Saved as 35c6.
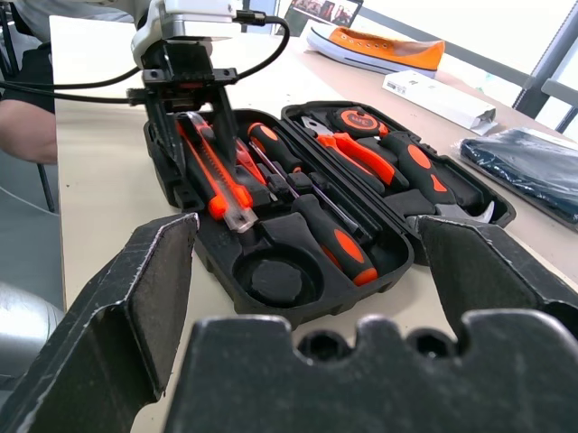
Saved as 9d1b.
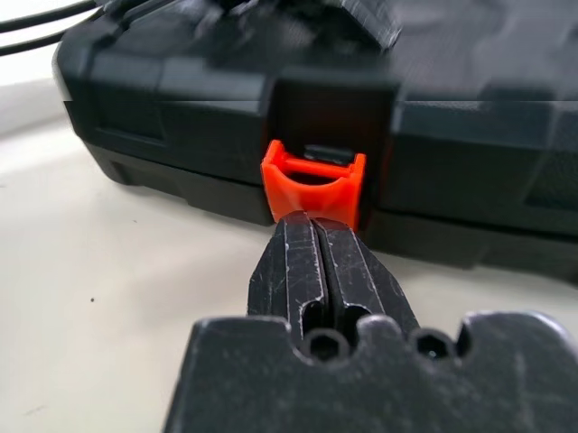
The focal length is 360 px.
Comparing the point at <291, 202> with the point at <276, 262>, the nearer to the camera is the point at <276, 262>.
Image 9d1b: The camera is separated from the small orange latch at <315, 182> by 11.0 cm.
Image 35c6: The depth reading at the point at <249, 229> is 24.8 cm.
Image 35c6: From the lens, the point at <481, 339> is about 4.8 cm away.
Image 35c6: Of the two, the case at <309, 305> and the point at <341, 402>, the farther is the case at <309, 305>.
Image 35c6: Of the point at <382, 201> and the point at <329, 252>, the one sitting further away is the point at <382, 201>.
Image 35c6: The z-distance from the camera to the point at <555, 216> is 38.6 cm.
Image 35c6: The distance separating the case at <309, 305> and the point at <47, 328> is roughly 31.8 cm.
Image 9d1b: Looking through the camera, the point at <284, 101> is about 10.8 cm away.
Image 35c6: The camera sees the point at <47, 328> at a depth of 37.0 cm.
